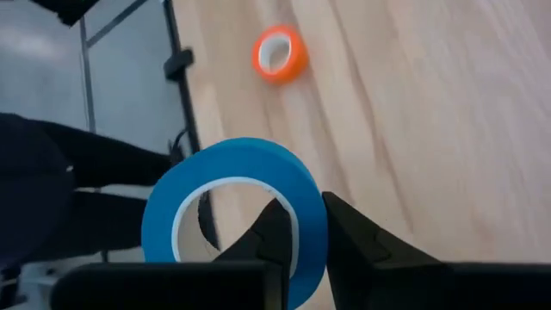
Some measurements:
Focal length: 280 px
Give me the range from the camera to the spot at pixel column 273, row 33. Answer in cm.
31.9
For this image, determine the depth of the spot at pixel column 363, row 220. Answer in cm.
8.0
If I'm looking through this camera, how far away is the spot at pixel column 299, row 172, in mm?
88
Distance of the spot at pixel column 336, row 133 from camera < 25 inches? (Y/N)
Y
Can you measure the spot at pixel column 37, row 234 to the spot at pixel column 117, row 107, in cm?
151.5
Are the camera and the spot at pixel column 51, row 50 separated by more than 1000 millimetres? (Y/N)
Y
